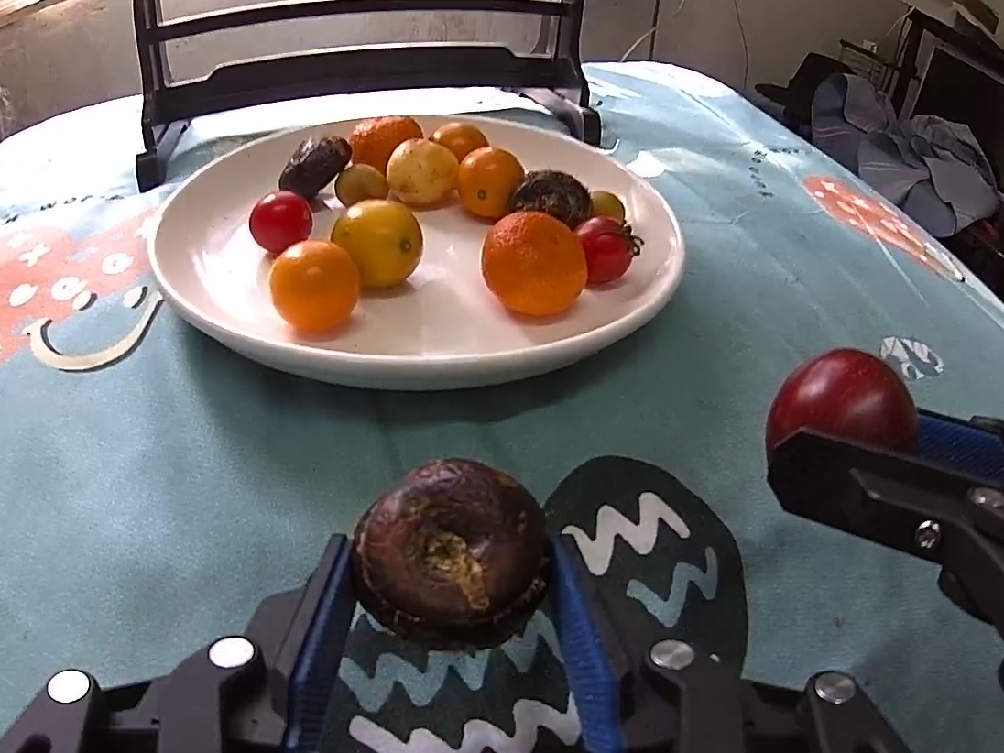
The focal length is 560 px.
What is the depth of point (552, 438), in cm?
19.4
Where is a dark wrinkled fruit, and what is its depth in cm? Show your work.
Pixel: (452, 568)
Endpoints: (352, 554), (547, 554)
Size in the image = 547 − 352 = 195 px
Physical size ≈ 4.0 cm
Depth = focal length × physical size / size in the image = 560 × 4.0 / 195 = 11.5 cm
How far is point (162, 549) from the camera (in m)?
0.155
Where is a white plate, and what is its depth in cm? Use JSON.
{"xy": [431, 332], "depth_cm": 22.5}
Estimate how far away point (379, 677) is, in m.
0.139
